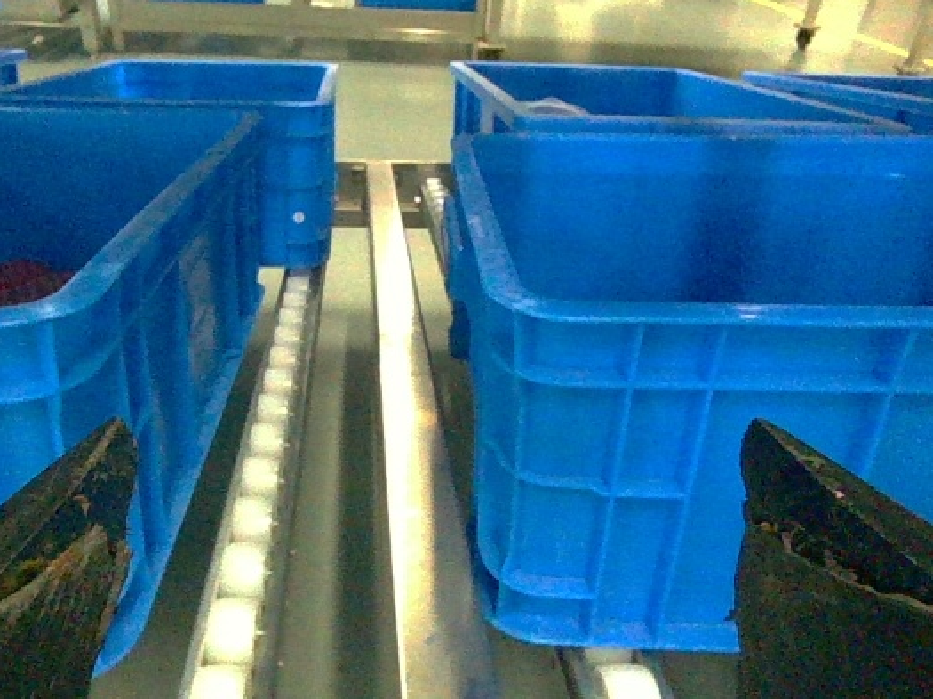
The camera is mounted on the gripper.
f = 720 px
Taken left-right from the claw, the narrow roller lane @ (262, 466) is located 7.9 cm to the left.
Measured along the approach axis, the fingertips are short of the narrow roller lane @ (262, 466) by 24.8 cm.
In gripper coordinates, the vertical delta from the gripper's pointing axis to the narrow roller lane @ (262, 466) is 24.8 cm down.
